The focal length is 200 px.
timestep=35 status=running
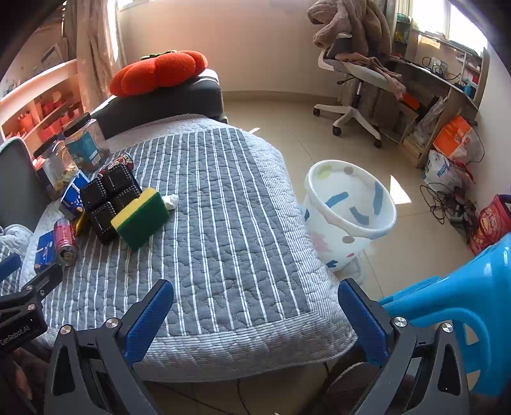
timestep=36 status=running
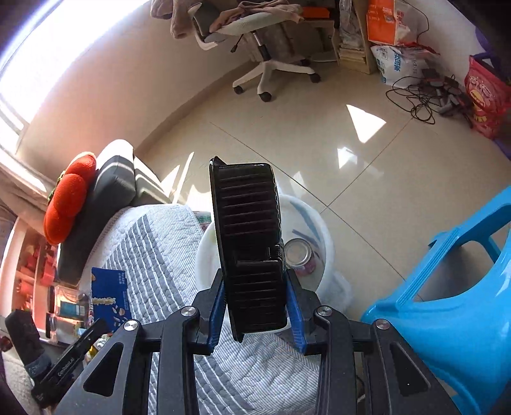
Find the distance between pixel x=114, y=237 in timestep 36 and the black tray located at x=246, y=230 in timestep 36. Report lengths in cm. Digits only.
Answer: 56.0
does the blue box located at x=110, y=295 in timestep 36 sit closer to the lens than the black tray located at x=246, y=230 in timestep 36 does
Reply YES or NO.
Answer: NO
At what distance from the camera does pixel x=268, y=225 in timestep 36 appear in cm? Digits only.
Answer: 10.8
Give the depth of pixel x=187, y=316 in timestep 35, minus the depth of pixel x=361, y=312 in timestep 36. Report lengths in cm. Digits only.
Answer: -18.5
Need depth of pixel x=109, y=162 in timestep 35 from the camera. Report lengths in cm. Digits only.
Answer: 41.9
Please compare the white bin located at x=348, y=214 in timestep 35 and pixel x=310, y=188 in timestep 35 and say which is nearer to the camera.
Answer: pixel x=310, y=188 in timestep 35
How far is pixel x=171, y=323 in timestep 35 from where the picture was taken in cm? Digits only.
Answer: 21.4
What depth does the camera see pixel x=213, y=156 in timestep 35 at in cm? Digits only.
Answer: 42.1
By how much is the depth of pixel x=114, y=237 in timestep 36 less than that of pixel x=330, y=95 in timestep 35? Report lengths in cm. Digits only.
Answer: 98.8
